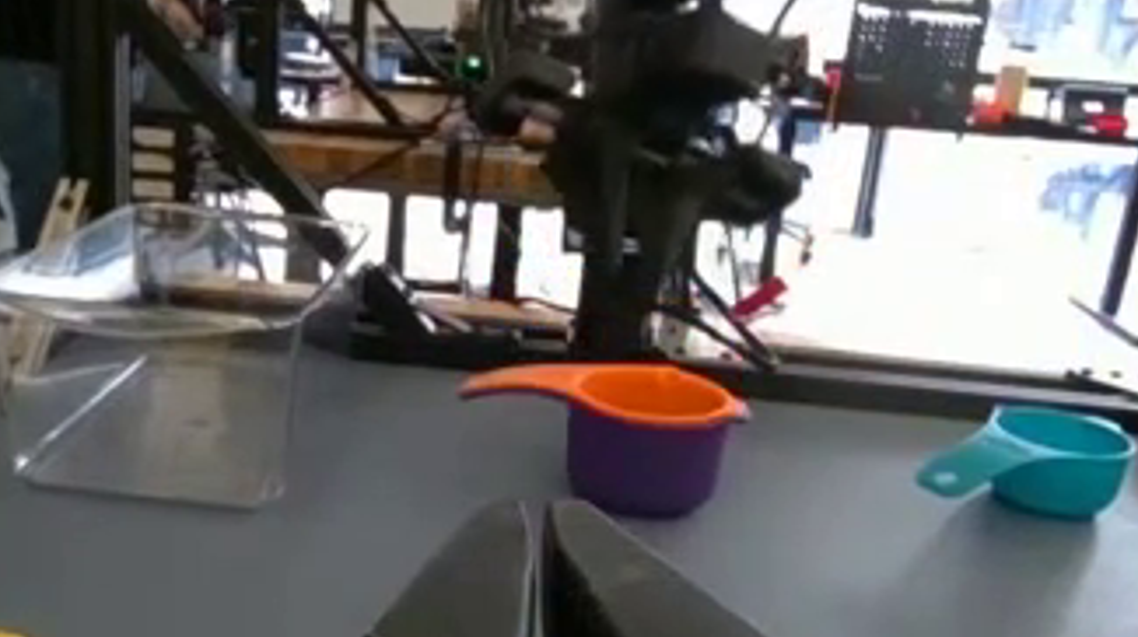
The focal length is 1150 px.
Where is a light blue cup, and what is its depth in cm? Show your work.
Location: (1052, 456)
Endpoints: (958, 448), (1124, 476)
Size in pixels = √((1124 − 958)² + (476 − 448)²) = 168 px
True size ≈ 8.9 cm
Distance = focal length × true size ÷ size in pixels = 1150 × 8.9 ÷ 168 = 60.9 cm
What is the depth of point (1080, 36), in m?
3.938
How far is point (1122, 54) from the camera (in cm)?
393.5
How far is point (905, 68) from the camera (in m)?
3.440
